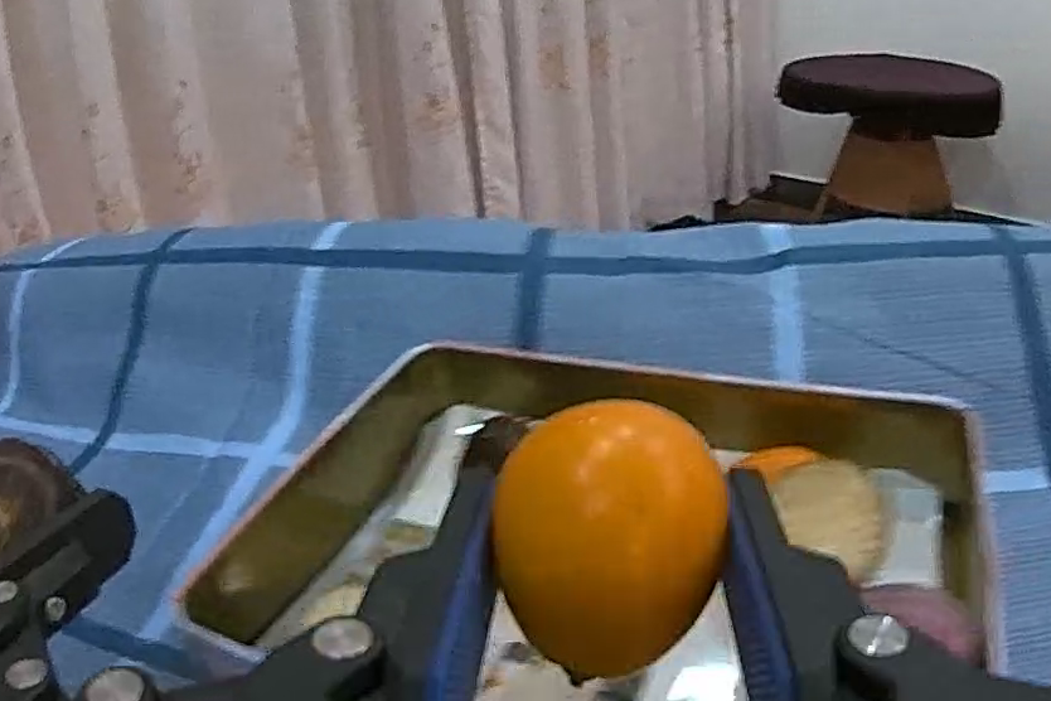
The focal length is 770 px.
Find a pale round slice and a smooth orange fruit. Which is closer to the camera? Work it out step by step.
Pale round slice: at (826, 502), depth ≈ 17.7 cm
Smooth orange fruit: at (609, 502), depth ≈ 9.8 cm
Depths: 9.8 < 17.7
Closer: smooth orange fruit
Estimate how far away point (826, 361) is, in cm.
29.0
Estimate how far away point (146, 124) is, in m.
1.01
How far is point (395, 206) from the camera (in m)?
1.43
